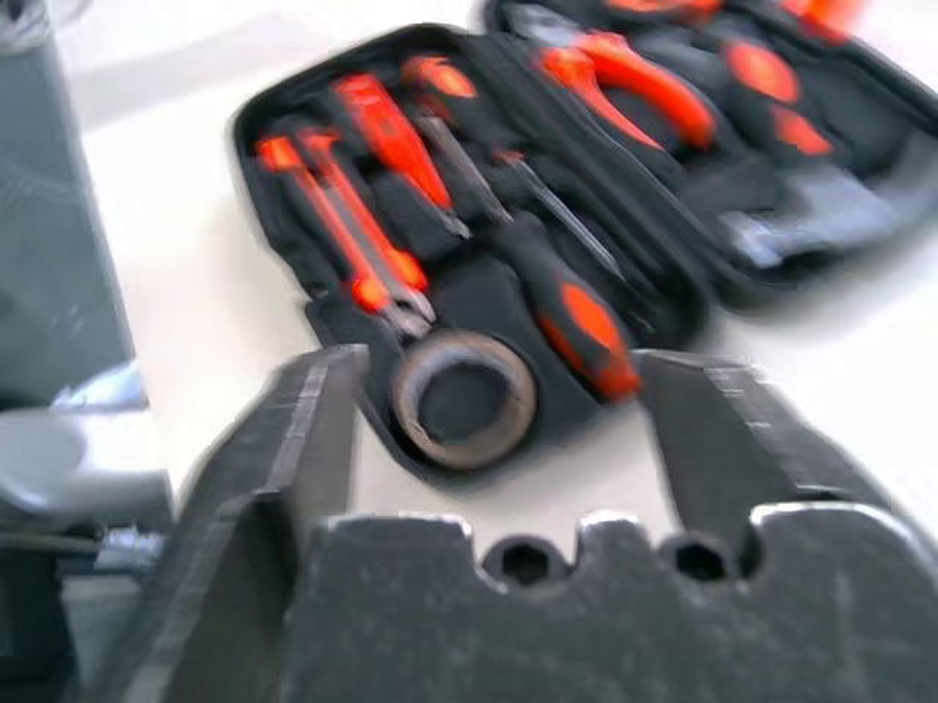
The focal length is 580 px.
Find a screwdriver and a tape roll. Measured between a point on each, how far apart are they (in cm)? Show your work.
Screwdriver: at (450, 95), depth ≈ 29.6 cm
Tape roll: at (444, 352), depth ≈ 22.7 cm
Gap in the image plane ≈ 13.1 cm
Depth gap = 29.6 - 22.7 = 6.9 cm
Distance = √(gap in the image plane² + depth gap²) = √(13.1² + 6.9²) = 14.8 cm
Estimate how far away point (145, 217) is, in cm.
33.3
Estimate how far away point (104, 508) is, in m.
0.417
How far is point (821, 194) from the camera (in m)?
0.244
